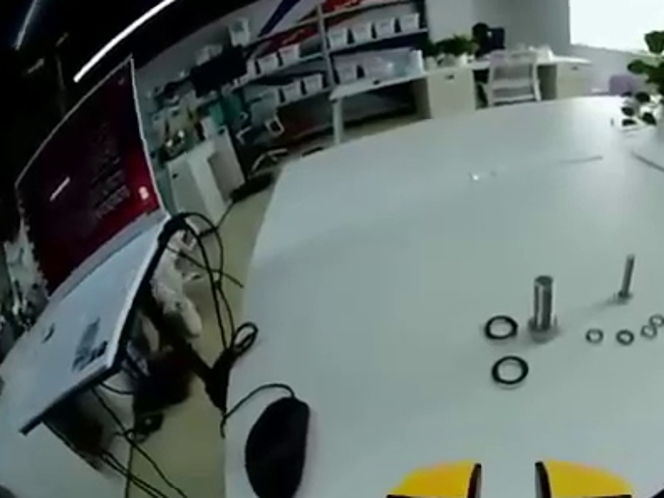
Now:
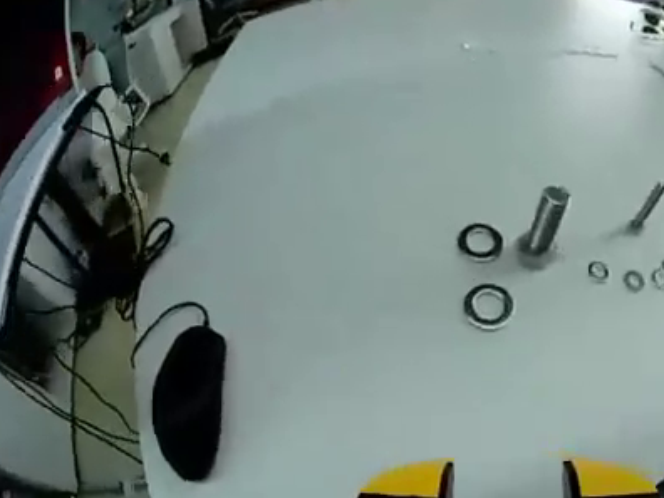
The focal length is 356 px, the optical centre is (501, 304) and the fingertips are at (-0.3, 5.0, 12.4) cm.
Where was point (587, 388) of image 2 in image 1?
[593, 422]
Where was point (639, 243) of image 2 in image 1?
[627, 308]
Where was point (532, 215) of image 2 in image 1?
[532, 301]
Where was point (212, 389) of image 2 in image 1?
[297, 439]
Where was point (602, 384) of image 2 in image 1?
[605, 418]
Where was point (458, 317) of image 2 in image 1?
[487, 382]
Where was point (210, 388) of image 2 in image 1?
[296, 438]
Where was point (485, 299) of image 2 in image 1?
[506, 367]
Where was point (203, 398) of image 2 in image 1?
[288, 445]
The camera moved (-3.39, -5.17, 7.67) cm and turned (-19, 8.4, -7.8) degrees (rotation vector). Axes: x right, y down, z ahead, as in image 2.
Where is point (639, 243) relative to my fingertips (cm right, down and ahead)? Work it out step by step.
In image 1: (627, 308)
Lens distortion: small
Without the rotation = (627, 308) rotated by (19, -8.4, 7.8) degrees = (581, 203)
Parallax in x = 581 - 639 = -58 px
Pixels from centre = 581 - 501 = 80 px
Depth = (focal length * move right - pixels from centre * move ahead) / parallax = (356 * (-3.39) - 80 * 7.67) / (-58) = (-1206.84 - 613.6) / (-58) = -1820.44 / (-58) = 31.4 cm
Right of the camera ~ 13.0 cm
Down from the camera ~ -5.7 cm
From the fingertips = (right, down, depth) - fingertips = (13.0, -5.7, 31.4) - (-0.3, 5.0, 12.4) = (13.3, -10.7, 19.0) cm
Between the fingers? no
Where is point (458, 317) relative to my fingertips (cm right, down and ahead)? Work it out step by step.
In image 1: (487, 382)
Lens distortion: small
Without the rotation = (487, 382) rotated by (19, -8.4, 7.8) degrees = (432, 257)
Parallax in y = 257 - 317 = -60 px
Pixels from centre = 257 - 304 = -47 px
Depth = (focal length * move down - pixels from centre * move ahead) / parallax = (356 * (-5.17) - (-47) * 7.67) / (-60) = (-1840.52 - (-360.49)) / (-60) = -1480.03 / (-60) = 24.7 cm
Right of the camera = (x - centre x) * depth / focal length = (458 - 501) * 24.7 / 356 = -3.0 cm
Down from the camera = (y - centre y) * depth / focal length = (317 - 304) * 24.7 / 356 = 0.9 cm
From the fingertips = (right, down, depth) - fingertips = (-3.0, 0.9, 24.7) - (-0.3, 5.0, 12.4) = (-2.7, -4.1, 12.3) cm
Between the fingers? no
